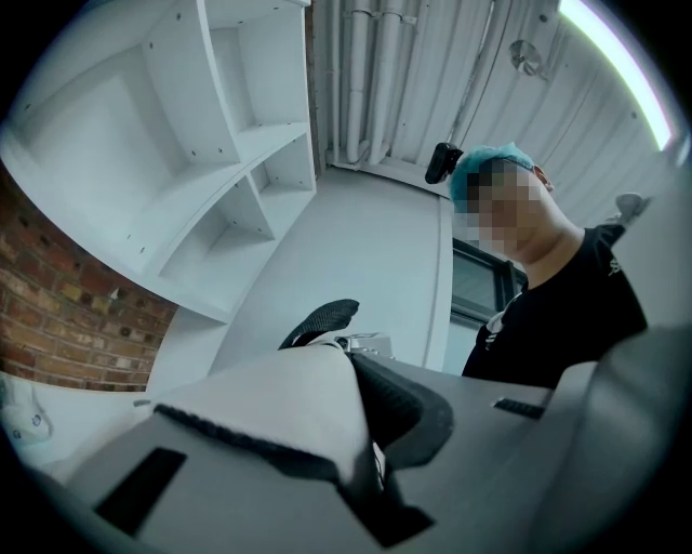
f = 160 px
- Does the spot at 319,181 lie beyond 770 millimetres of the camera? Write 1 for yes and 0 for no.
= 1
- Does the spot at 254,137 lie beyond 140 millimetres of the camera? Write 1 for yes and 0 for no.
= 1
- Does the spot at 247,313 lie beyond 300 millimetres of the camera? Write 1 for yes and 0 for no.
= 1
- Does the spot at 315,227 lie beyond 2300 millimetres of the camera? Write 1 for yes and 0 for no.
= 0
- Does the spot at 287,196 lie beyond 300 millimetres of the camera? Write 1 for yes and 0 for no.
= 1
- Does the spot at 238,159 lie beyond 100 millimetres of the camera? Write 1 for yes and 0 for no.
= 1
- Can you measure the spot at 287,196 to the spot at 247,313, in millimetres? Just the number.
= 607
